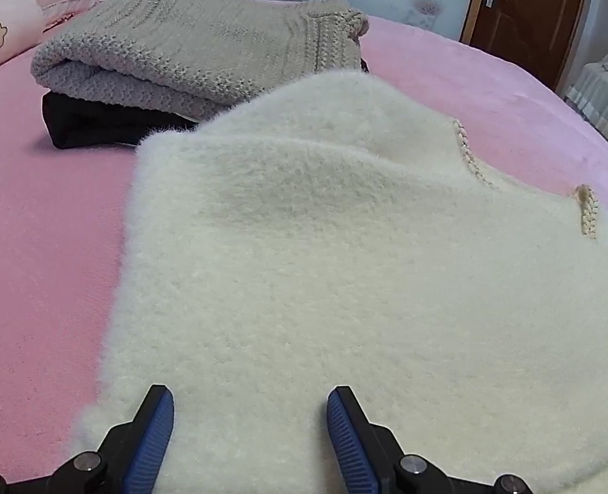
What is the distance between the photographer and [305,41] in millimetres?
251

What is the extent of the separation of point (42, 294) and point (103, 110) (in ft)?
0.495

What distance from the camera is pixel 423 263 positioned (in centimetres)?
16.5

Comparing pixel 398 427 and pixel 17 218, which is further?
pixel 17 218

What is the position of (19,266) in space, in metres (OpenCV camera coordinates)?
(-0.147, 0.004, 0.141)

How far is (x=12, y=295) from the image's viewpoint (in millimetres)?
128

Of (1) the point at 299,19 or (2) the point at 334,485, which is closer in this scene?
(2) the point at 334,485

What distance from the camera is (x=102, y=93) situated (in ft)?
0.671

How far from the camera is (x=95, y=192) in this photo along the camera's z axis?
189 mm

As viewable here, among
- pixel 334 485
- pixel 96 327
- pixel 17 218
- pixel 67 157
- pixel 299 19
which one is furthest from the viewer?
pixel 299 19

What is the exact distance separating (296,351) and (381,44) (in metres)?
0.717

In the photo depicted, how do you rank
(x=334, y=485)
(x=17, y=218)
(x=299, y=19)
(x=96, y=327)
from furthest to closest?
(x=299, y=19) → (x=17, y=218) → (x=96, y=327) → (x=334, y=485)

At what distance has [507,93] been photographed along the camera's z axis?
0.634 metres

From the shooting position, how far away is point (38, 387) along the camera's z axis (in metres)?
0.101

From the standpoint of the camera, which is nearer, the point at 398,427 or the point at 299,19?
the point at 398,427

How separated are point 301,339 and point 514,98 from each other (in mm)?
762

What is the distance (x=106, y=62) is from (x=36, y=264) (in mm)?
144

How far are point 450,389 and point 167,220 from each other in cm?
14.0

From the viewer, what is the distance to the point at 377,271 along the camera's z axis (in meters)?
0.157

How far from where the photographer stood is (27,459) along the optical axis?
0.081 meters

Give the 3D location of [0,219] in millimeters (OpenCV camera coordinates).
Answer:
(-186, -27, 162)

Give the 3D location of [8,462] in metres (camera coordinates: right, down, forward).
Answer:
(-0.106, 0.075, 0.077)

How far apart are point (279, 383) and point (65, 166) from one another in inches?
8.39
